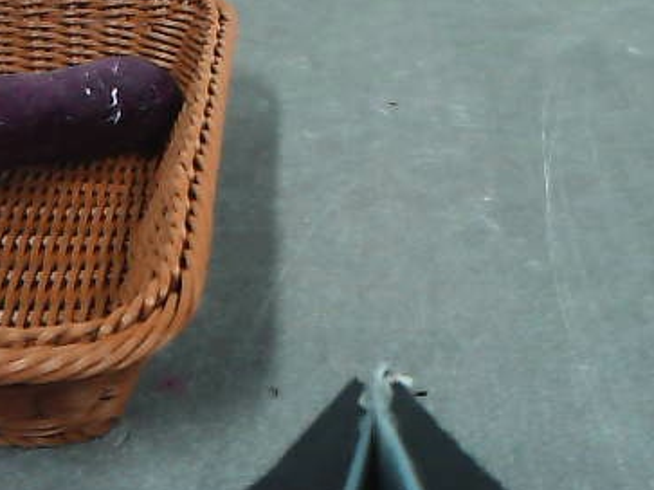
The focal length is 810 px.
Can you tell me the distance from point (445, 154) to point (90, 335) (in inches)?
10.20

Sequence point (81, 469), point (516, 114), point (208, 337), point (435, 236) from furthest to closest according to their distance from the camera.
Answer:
point (516, 114) > point (435, 236) > point (208, 337) > point (81, 469)

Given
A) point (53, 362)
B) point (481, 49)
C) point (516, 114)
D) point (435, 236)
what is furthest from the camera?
point (481, 49)

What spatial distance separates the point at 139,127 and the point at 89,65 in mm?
34

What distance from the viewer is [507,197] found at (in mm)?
402

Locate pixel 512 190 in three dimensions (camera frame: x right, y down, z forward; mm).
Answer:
(95, -28, 409)

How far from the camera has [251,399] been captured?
28.5cm

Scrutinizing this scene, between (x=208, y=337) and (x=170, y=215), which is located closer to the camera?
(x=170, y=215)

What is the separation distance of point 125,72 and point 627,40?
0.40 m

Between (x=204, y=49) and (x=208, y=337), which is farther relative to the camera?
(x=204, y=49)

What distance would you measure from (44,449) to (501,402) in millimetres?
153

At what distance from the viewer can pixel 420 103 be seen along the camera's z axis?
0.48 m

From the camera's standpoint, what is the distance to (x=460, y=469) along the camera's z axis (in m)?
0.10

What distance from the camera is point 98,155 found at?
0.38 m

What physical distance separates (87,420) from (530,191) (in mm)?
246

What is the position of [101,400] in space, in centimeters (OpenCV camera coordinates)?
(-6.8, 4.7, 25.1)

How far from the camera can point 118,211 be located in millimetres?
361

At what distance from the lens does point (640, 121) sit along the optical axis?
481mm

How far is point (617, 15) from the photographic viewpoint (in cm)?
65.0

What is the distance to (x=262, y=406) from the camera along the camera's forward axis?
0.28 m

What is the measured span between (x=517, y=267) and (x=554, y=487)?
4.68 inches

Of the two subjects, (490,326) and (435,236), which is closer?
(490,326)

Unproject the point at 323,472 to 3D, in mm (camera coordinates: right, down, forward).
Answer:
(0, 26, 95)
